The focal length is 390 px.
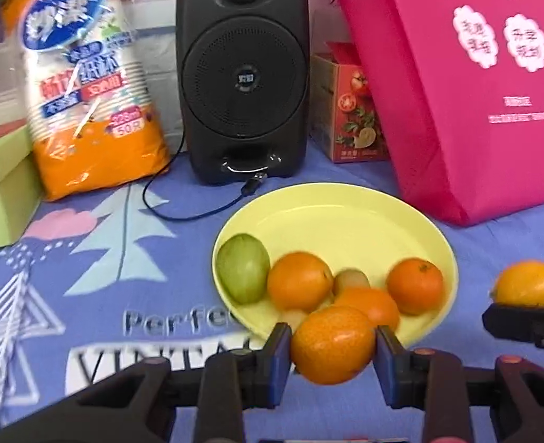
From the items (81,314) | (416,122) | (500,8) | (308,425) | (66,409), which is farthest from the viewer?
(500,8)

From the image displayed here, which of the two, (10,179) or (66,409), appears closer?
(66,409)

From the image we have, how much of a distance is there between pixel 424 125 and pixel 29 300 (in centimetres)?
36.4

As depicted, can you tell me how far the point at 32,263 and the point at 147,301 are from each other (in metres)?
0.13

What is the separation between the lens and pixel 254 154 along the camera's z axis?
40.3cm

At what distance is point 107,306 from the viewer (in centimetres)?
27.2

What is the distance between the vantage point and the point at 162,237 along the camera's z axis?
0.34 meters

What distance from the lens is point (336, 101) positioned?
1.317 feet

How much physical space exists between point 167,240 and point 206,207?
0.185 feet

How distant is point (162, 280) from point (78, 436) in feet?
0.80

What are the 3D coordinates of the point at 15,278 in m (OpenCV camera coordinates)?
(-0.229, 0.046, 0.290)

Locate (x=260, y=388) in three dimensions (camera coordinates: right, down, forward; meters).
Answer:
(-0.004, 0.045, 0.100)

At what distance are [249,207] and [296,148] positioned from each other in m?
0.10

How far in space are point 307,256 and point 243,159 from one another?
0.585 feet

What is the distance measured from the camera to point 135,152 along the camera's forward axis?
1.299 ft

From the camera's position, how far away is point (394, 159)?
1.205 ft

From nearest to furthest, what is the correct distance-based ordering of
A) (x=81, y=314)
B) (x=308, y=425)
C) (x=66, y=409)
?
(x=66, y=409)
(x=308, y=425)
(x=81, y=314)

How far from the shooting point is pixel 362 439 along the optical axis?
18.9cm

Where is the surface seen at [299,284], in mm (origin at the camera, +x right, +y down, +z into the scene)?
(17, 40, 249)

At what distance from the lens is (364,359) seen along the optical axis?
0.430 feet

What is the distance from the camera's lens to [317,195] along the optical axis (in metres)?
0.36

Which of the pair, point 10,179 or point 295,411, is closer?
point 295,411
